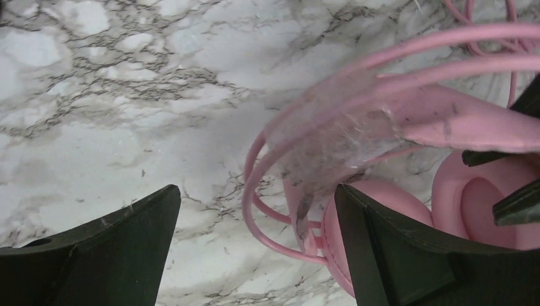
- how far r the fingers from the pink headset at x=379, y=121
Give it in cm.
= 7.4
